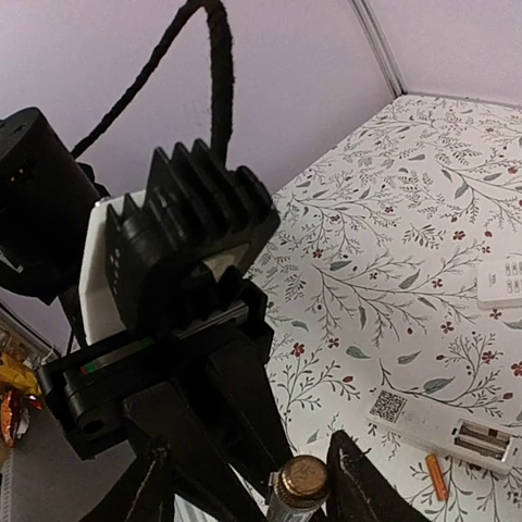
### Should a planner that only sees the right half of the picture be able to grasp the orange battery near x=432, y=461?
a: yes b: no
a

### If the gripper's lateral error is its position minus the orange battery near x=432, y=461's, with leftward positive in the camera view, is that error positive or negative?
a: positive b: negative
a

